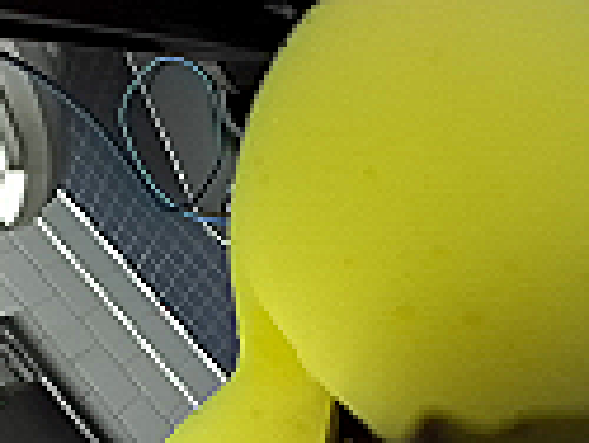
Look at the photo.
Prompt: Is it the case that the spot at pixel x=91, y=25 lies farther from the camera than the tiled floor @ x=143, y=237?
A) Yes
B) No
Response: B

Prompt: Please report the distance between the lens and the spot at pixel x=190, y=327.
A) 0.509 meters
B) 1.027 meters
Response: B

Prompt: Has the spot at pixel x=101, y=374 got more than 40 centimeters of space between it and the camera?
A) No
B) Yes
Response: B

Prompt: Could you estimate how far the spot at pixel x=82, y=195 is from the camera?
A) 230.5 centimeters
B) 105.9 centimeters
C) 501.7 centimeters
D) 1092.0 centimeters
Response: B

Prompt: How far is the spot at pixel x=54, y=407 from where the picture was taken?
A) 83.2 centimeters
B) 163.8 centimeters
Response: A

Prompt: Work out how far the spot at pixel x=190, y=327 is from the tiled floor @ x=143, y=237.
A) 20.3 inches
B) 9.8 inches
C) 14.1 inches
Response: B

